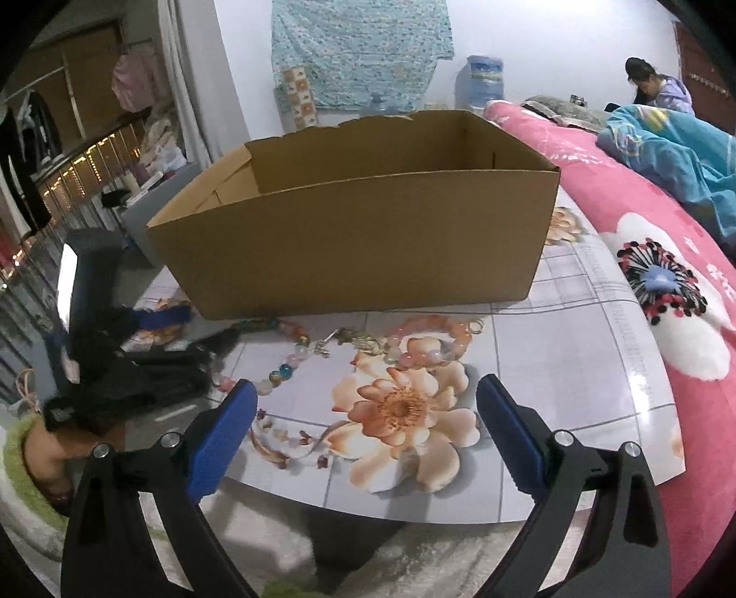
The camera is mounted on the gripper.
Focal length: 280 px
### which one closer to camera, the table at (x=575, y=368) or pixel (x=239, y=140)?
The table at (x=575, y=368)

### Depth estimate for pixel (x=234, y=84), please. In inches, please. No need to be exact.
48 inches

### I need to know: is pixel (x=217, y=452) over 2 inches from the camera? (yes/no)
Yes

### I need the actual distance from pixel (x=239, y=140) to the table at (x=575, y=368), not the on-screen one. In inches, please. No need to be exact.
81 inches

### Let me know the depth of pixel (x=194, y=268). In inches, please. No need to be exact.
8 inches

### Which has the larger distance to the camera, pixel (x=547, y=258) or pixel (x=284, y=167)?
Pixel (x=284, y=167)

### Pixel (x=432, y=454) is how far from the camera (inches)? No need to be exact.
6 inches

